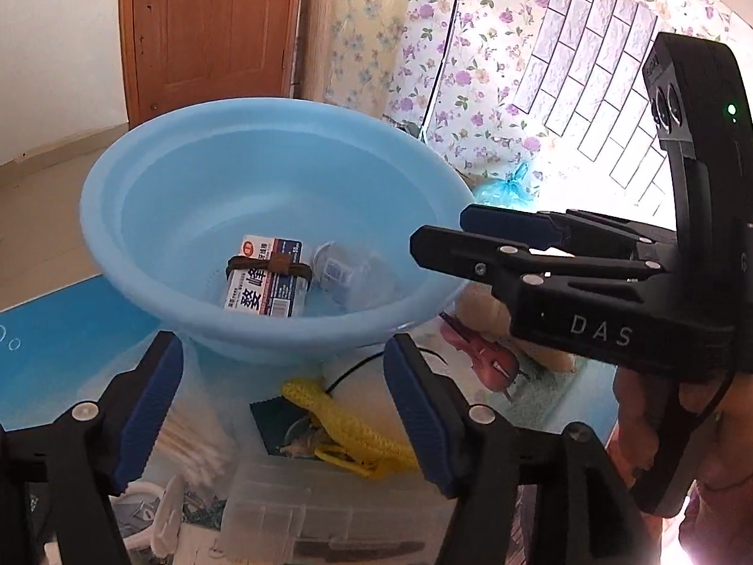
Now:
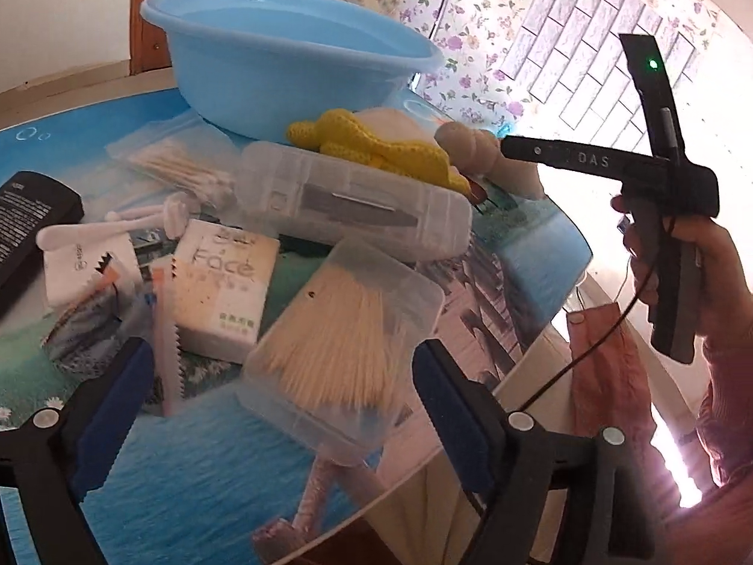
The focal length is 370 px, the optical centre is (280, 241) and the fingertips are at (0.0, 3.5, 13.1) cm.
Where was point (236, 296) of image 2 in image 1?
out of view
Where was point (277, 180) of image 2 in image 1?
[269, 533]
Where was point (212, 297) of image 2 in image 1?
out of view
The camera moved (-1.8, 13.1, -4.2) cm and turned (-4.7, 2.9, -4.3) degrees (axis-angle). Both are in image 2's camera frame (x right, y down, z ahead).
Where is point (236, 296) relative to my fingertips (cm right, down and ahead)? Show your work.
In image 1: out of view, so can't triangulate
Estimated depth ~ 15.3 cm
Right of the camera = (x - centre x) * depth / focal length = (236 - 280) * 15.3 / 370 = -1.8 cm
Down from the camera = (y - centre y) * depth / focal length = (296 - 241) * 15.3 / 370 = 2.3 cm
Offset = (right, down, depth) - fingertips = (-1.8, 2.3, 15.3) - (0.0, 3.5, 13.1) = (-1.8, -1.2, 2.2) cm
Between the fingers? no
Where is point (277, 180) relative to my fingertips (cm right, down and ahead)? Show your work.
In image 1: (269, 533)
Lens distortion: too large to triangulate
Estimated depth ~ 16.0 cm
Right of the camera = (x - centre x) * depth / focal length = (277 - 280) * 16.0 / 370 = -0.1 cm
Down from the camera = (y - centre y) * depth / focal length = (180 - 241) * 16.0 / 370 = -2.6 cm
Offset = (right, down, depth) - fingertips = (-0.1, -2.6, 16.0) - (0.0, 3.5, 13.1) = (-0.1, -6.1, 2.9) cm
Between the fingers? no
